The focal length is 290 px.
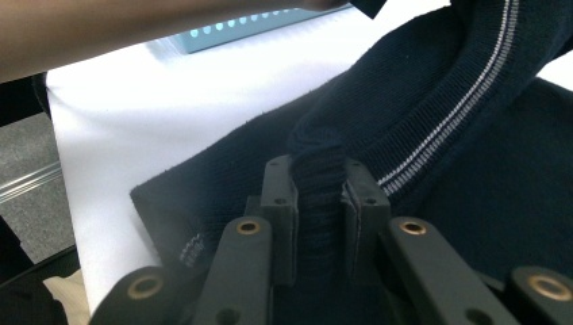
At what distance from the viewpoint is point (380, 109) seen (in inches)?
6.32

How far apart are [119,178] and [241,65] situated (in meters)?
0.173

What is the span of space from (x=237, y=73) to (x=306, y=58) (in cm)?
7.9

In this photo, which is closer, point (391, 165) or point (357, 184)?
point (357, 184)

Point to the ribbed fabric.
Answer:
[473, 136]

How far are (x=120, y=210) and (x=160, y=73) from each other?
17.1cm

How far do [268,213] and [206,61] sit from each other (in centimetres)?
28.7

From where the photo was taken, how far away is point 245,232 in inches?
2.76

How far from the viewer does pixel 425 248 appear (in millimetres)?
64

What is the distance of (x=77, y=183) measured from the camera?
210 mm

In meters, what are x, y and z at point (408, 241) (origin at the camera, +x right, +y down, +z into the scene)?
(0.028, 0.018, 0.066)

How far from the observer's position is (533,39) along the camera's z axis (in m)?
0.164

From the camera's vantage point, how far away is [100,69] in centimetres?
31.8

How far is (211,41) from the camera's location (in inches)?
13.31

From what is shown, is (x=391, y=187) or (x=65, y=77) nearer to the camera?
(x=391, y=187)

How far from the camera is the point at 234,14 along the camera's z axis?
15.9 cm

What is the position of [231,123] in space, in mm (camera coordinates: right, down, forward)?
(-47, -33, 254)
